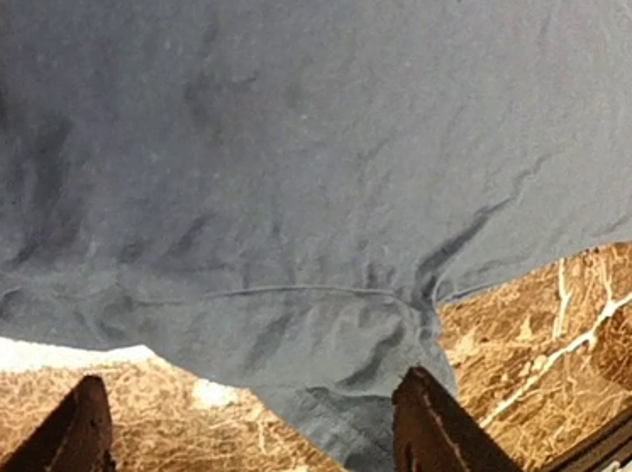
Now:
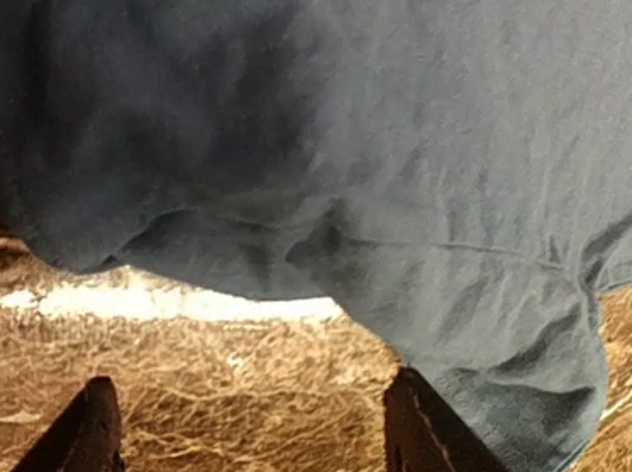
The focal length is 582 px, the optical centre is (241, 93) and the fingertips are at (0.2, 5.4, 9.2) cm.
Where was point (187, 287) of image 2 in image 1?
[42, 345]
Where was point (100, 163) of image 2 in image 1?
out of view
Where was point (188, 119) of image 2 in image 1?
[2, 225]
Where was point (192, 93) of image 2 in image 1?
[3, 205]
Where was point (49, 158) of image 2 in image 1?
out of view
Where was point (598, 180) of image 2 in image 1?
[423, 204]
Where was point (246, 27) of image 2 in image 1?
[33, 150]
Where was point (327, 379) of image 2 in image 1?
[186, 407]
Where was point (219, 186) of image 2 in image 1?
[29, 273]
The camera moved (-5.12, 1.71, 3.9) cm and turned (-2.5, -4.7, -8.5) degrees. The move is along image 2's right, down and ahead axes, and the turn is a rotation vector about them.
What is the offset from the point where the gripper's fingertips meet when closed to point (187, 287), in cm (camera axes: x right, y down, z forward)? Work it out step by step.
Match in image 1: (42, 345)
Lens distortion: too large to triangulate
Estimated depth ≈ 15.6 cm
Right of the camera ≈ -1.5 cm
Down from the camera ≈ 5.4 cm
From the fingertips = (right, down, depth) - fingertips = (-1.5, 5.4, 15.6) - (0.2, 5.4, 9.2) = (-1.7, 0.0, 6.4) cm
If I closed now, would that point be between the fingertips? no
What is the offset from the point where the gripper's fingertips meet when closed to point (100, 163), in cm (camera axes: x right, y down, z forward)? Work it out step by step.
Match in image 1: out of view, so can't triangulate
Estimated depth ≈ 12.9 cm
Right of the camera = (x - centre x) × depth / focal length = (100 - 241) × 12.9 / 582 = -3.1 cm
Down from the camera = (y - centre y) × depth / focal length = (163 - 93) × 12.9 / 582 = 1.6 cm
From the fingertips = (right, down, depth) - fingertips = (-3.1, 1.6, 12.9) - (0.2, 5.4, 9.2) = (-3.3, -3.8, 3.7) cm
If I closed now, would that point be between the fingertips? no
